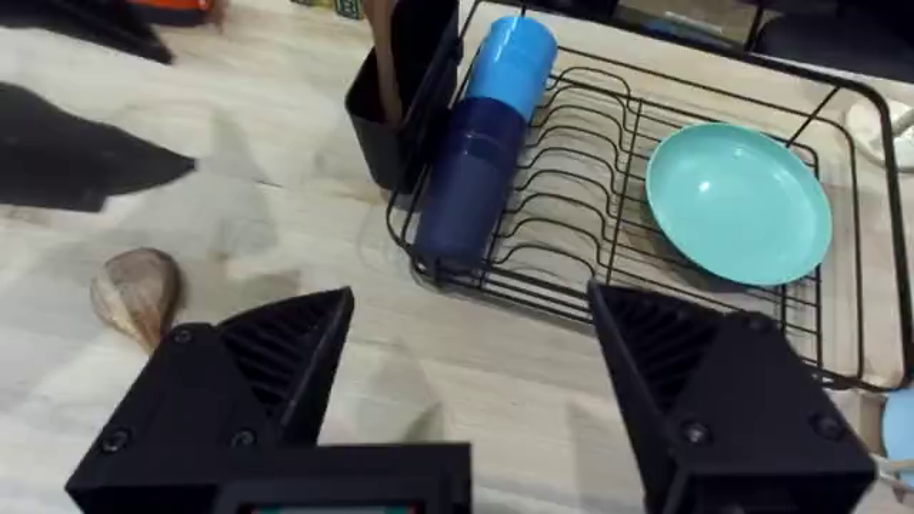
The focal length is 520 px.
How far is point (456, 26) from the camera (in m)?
0.456
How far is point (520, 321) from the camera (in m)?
0.463
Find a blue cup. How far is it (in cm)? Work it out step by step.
Pixel: (511, 64)
Endpoints: (480, 49), (548, 77)
Size in pixels = sqrt((548 - 480)**2 + (77 - 49)**2) = 74 px
Real size ~ 6.9 cm
Distance = focal length * real size / size in pixels = 520 * 6.9 / 74 = 48.5 cm
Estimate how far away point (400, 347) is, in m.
0.446
